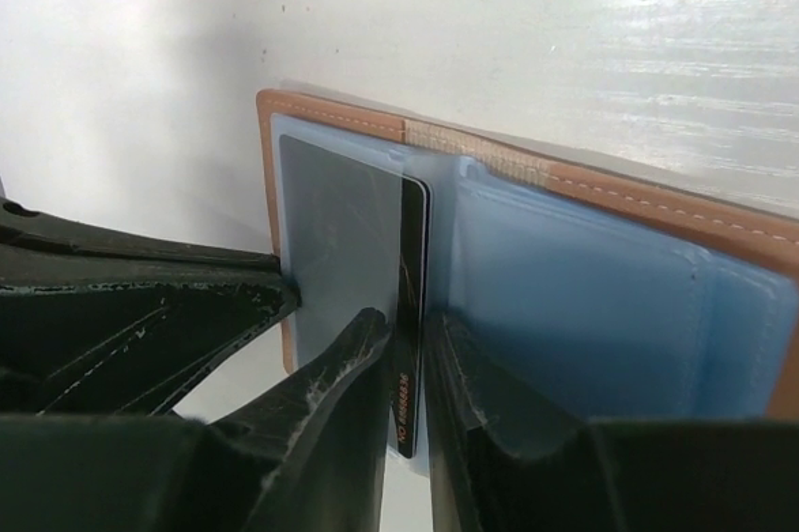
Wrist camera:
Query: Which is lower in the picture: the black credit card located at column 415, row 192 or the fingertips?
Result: The fingertips are lower in the picture.
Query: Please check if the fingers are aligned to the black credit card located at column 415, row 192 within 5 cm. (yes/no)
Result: Yes
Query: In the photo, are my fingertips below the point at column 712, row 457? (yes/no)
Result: No.
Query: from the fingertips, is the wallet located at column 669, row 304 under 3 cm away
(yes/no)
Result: No
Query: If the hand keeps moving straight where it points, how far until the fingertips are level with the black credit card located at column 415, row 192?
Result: The black credit card located at column 415, row 192 is 1.8 cm ahead.
